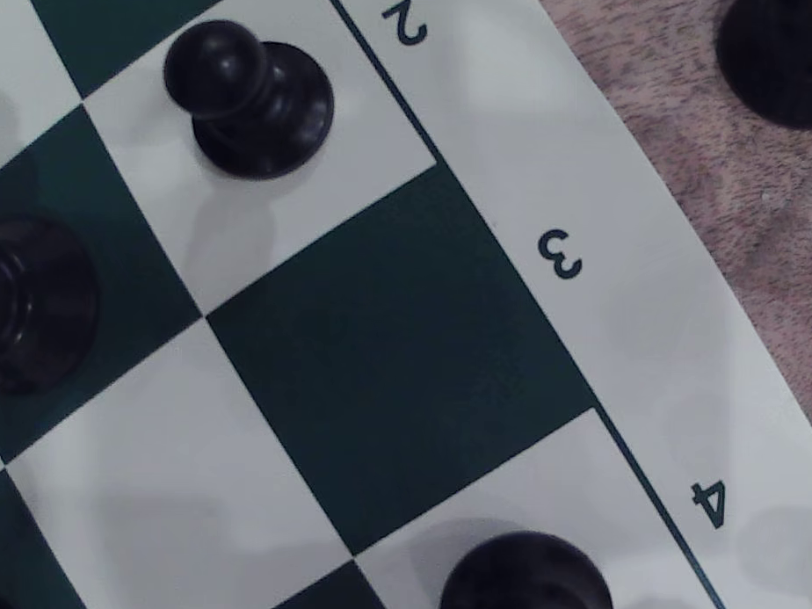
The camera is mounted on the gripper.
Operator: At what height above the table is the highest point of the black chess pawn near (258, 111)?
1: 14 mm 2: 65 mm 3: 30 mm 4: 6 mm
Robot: 3
